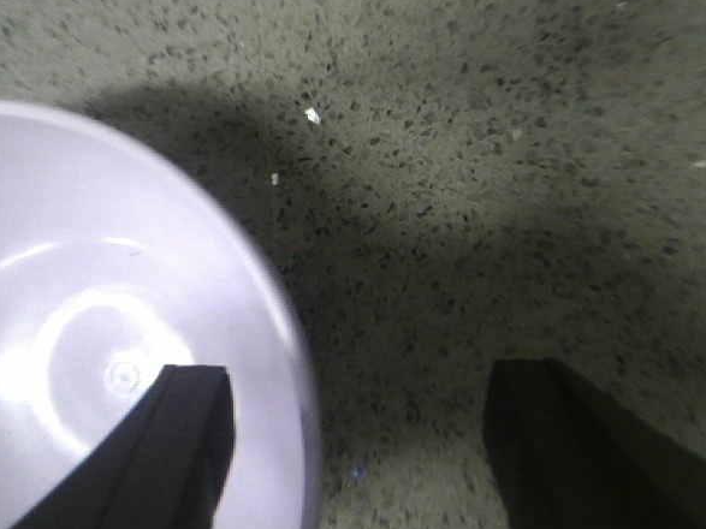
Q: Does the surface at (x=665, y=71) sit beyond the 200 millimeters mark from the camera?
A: Nope
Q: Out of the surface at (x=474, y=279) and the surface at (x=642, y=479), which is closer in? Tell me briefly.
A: the surface at (x=642, y=479)
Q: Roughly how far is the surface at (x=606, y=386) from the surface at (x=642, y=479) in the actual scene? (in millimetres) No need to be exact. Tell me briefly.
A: roughly 91 millimeters
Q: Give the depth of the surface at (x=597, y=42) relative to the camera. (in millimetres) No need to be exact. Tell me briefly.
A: Looks like 157 millimeters.
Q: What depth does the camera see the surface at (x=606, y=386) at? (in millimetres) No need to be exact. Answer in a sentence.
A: It's roughly 159 millimeters from the lens.
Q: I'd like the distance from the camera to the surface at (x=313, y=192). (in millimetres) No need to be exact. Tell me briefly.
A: About 168 millimeters.
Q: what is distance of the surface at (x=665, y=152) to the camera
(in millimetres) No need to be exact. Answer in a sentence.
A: It's about 156 millimeters away.
